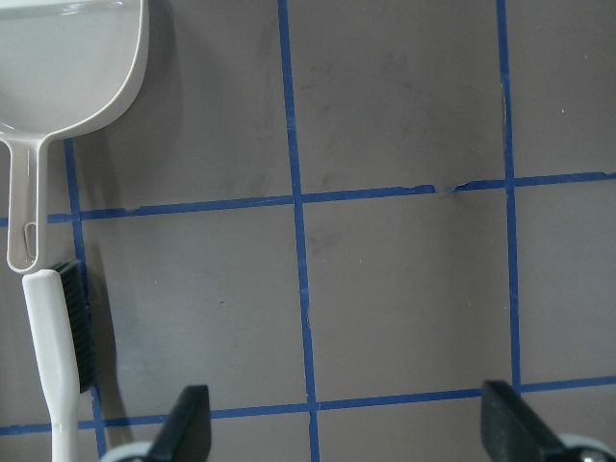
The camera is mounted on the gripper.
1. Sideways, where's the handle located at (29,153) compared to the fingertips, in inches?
left by 11.3 in
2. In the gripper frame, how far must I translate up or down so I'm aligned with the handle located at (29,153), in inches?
up by 4.3 in
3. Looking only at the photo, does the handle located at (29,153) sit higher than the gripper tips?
yes
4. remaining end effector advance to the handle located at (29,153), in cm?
28.7 cm
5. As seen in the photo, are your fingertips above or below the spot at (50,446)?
above
